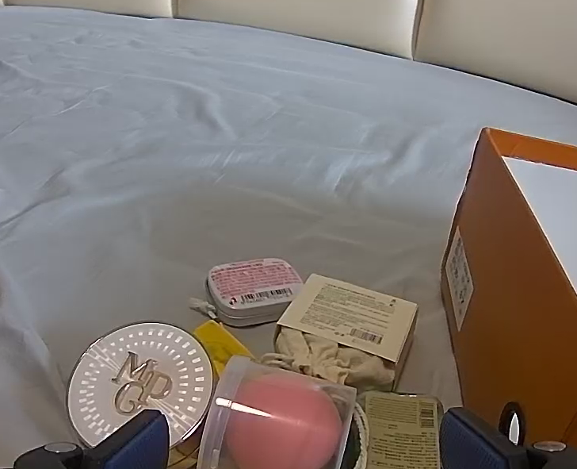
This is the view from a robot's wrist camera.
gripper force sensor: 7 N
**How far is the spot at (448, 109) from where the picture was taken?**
The depth at the spot at (448, 109) is 781 millimeters.

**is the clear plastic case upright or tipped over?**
Upright

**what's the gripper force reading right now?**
The gripper force sensor reads 7 N.

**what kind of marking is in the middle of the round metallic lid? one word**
Letters

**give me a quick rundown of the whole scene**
A handful of small items sits on a pale, wrinkled sheet: a round metallic compact, a small tin, a pink rounded item in a clear case, and some packaging with printed labels. A big orange-brown box stands on the right, and cream padded panels run along the back. Dark gripper tips show at the bottom edge.

